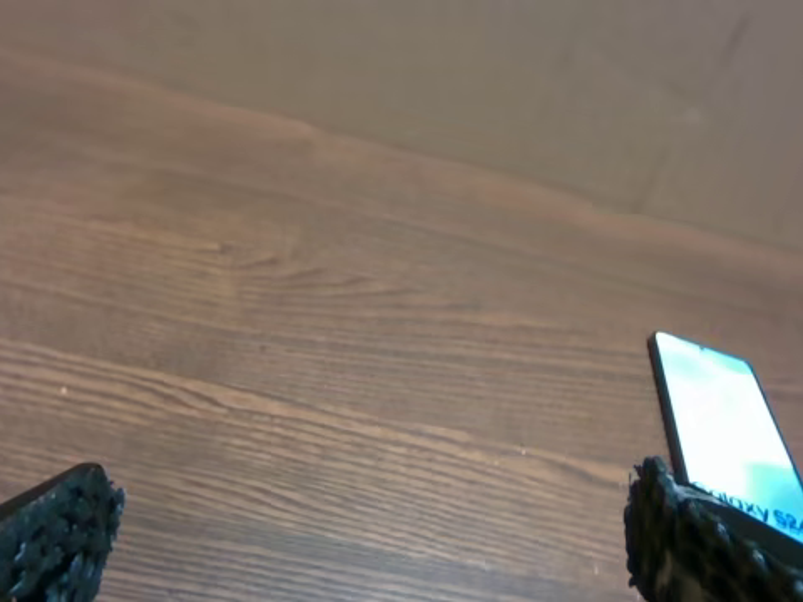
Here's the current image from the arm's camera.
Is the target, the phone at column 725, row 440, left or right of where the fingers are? Right, judging by the image.
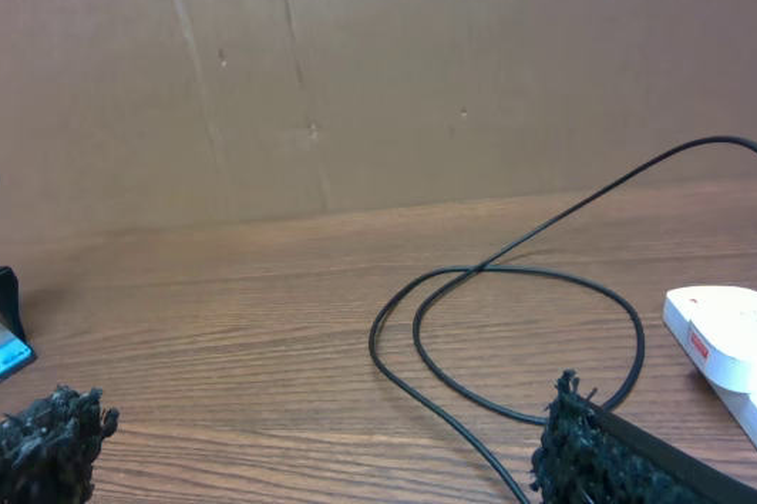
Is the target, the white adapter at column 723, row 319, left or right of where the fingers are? Right, judging by the image.
